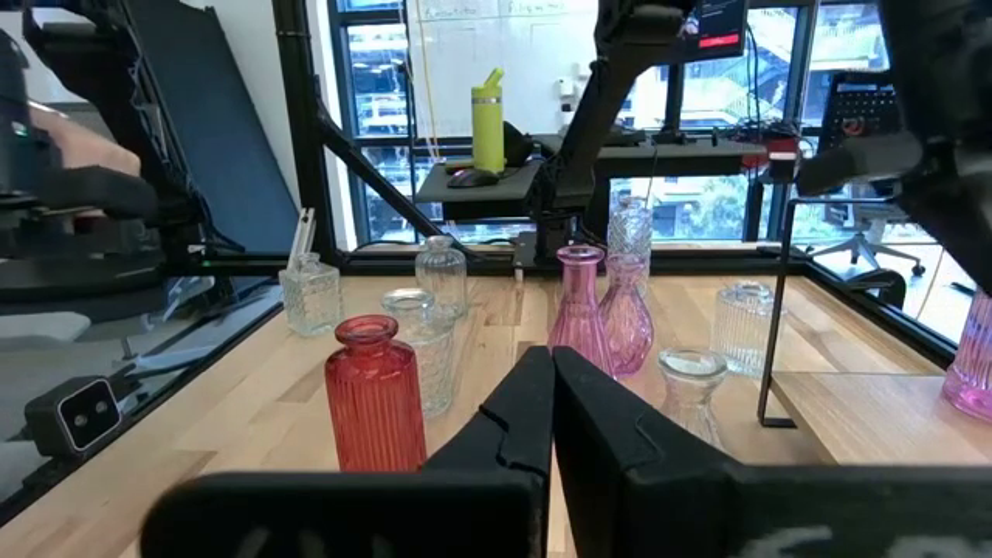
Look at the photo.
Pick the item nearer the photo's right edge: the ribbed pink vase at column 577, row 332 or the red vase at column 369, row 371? the ribbed pink vase
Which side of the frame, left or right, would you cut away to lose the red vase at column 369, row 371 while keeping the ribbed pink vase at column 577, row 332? left
